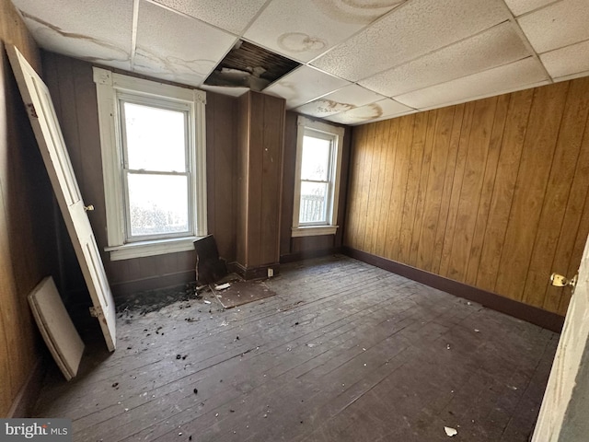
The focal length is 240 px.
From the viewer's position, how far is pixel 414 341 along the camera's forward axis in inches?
79.9

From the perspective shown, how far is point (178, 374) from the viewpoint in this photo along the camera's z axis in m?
1.58

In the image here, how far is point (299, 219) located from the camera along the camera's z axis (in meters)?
3.92

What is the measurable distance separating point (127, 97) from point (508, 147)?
13.0 ft

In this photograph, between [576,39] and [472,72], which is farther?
[472,72]

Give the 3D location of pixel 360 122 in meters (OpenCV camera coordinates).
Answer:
(1.09, -1.62, 3.91)

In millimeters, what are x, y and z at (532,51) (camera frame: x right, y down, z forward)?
(1719, -1227, 1707)

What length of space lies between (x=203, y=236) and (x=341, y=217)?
2.47 m

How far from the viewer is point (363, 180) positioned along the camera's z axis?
4039mm

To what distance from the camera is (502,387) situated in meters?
1.59

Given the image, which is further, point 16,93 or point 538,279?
point 538,279

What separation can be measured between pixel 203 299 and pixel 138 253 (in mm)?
872

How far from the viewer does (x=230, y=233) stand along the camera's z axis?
127 inches

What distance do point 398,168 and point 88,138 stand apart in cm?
370

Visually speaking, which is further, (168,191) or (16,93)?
(168,191)

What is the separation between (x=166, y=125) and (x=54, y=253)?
161cm

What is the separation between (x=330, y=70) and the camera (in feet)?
7.09

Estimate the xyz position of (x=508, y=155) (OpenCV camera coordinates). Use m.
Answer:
(2.24, -0.69, 2.48)

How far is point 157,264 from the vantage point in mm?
2719

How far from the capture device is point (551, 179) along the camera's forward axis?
224 centimetres

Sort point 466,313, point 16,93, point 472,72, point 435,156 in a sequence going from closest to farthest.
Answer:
point 16,93 → point 472,72 → point 466,313 → point 435,156

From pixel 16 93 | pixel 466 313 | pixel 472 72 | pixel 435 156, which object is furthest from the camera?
pixel 435 156

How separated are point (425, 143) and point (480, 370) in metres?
2.59
